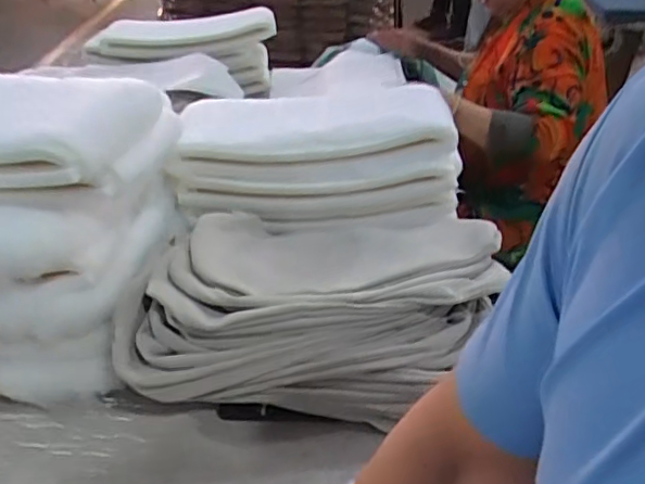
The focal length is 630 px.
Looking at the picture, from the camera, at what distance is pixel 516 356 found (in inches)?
14.34

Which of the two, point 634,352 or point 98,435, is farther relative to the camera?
point 98,435

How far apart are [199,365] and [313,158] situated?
394mm

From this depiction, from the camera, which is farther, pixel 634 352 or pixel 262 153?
pixel 262 153

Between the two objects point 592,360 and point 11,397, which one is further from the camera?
point 11,397

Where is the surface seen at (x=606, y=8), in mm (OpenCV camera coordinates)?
(899, -741, 1999)

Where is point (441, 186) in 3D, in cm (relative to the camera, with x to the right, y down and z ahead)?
(19.1, -9.0, 101.3)

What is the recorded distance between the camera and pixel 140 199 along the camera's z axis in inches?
36.81

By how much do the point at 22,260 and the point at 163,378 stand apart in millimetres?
226

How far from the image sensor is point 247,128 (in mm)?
1093

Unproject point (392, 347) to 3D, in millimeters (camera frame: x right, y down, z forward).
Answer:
(86, 130, 776)

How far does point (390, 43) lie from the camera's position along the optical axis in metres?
1.731

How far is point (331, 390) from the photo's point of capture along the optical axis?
0.773 meters

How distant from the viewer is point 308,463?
29.94 inches

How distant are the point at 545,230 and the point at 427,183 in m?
0.679

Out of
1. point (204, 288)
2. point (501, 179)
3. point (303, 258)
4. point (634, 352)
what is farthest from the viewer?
point (501, 179)

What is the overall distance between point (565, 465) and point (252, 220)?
756 millimetres

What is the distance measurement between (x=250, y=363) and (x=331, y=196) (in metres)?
0.353

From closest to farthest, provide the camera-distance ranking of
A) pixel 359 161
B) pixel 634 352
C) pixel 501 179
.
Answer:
1. pixel 634 352
2. pixel 359 161
3. pixel 501 179

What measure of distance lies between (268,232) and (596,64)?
81.3 cm

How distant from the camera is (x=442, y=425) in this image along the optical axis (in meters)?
0.434

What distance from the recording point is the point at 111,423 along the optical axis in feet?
2.717

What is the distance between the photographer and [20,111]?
2.704 feet
